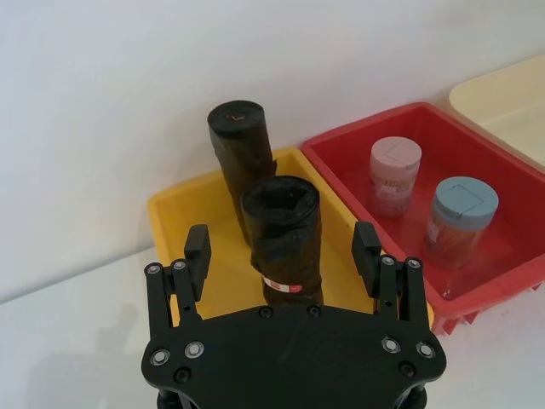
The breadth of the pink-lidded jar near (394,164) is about 46 mm.
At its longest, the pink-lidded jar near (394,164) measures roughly 89 mm.
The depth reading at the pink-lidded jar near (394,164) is 340 mm.
